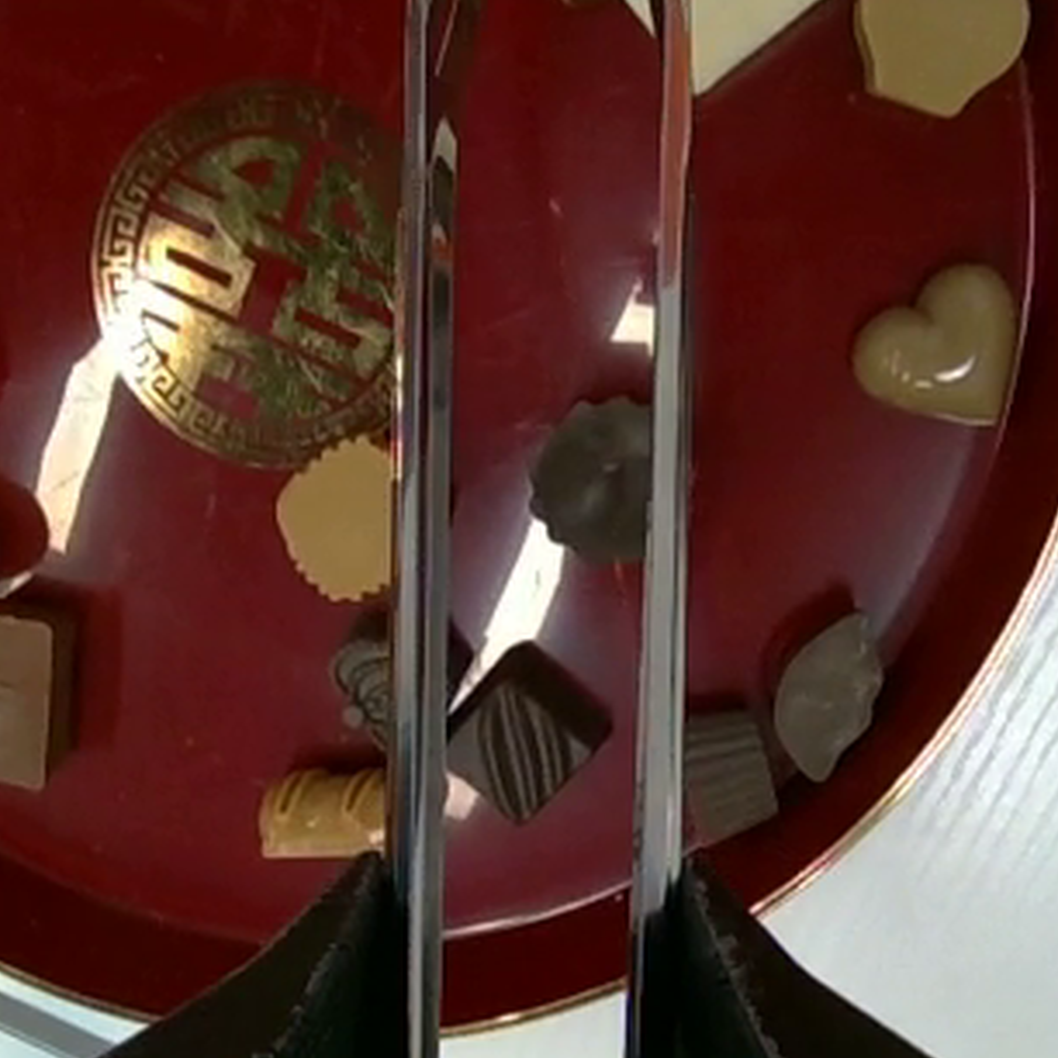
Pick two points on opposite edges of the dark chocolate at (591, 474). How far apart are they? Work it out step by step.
Real size ≈ 2.8 cm
Edge pixels: (591, 402), (591, 561)
Size in the image = 561 − 402 = 159 px
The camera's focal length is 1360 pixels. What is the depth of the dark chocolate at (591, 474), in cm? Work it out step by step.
Distance from the camera = focal length × real size ÷ size in the image = 1360 × 2.8 ÷ 159 = 23.9 cm
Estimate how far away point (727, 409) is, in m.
0.253
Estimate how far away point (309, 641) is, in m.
0.277
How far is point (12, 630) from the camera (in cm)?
26.8
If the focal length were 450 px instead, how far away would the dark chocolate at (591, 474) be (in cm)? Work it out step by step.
Distance from the camera = focal length × real size ÷ size in the image = 450 × 2.8 ÷ 159 = 7.9 cm
